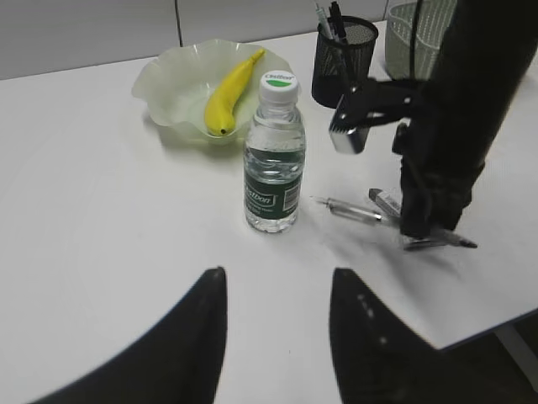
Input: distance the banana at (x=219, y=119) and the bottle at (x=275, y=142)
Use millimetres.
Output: I get 142 mm.
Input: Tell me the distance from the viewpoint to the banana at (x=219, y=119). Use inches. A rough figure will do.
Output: It's about 19 in away.
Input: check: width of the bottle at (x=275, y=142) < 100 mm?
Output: yes
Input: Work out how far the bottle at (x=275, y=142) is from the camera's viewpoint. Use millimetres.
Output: It's about 355 mm away.
